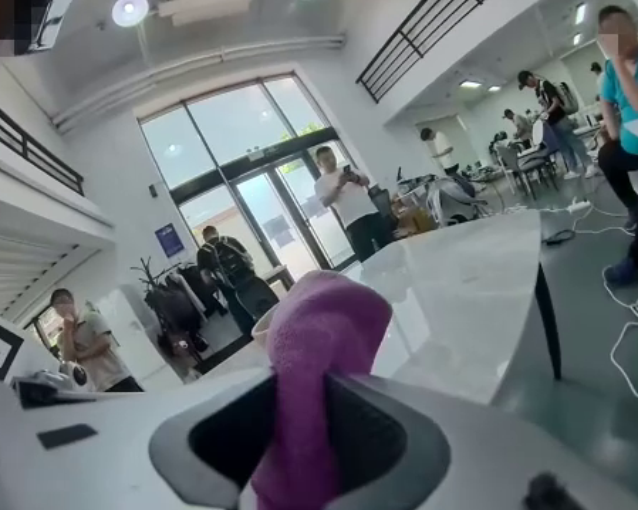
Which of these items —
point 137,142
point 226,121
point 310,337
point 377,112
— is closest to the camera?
point 310,337

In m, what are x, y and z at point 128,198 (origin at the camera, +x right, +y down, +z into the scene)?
(-2.920, -0.917, 2.558)

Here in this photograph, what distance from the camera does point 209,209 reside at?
10.867 ft

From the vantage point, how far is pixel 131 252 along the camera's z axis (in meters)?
2.493

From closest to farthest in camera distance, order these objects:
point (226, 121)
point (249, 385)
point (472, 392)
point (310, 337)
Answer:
point (249, 385) → point (310, 337) → point (472, 392) → point (226, 121)

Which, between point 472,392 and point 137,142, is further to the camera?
point 137,142

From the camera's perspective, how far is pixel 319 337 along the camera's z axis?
0.101 metres

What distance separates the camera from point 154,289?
2048mm

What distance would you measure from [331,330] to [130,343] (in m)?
3.182

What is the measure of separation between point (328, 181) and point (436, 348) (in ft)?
6.462

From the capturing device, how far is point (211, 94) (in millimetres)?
3481

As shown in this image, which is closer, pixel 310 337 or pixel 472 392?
pixel 310 337

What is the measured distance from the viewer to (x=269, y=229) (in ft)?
12.142

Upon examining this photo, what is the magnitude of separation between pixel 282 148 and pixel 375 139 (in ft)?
6.779

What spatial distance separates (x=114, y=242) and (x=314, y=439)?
3771 mm

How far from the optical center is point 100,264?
226.7cm

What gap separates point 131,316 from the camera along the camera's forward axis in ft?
6.798

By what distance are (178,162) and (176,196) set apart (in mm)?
658

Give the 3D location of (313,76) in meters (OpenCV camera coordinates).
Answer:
(-0.058, -4.029, 4.055)

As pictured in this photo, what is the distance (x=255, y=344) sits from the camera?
0.694m

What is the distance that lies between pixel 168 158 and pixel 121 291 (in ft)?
7.838

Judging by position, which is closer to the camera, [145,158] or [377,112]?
[145,158]

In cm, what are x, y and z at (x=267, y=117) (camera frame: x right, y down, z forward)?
(-100.2, -283.6, 390.5)
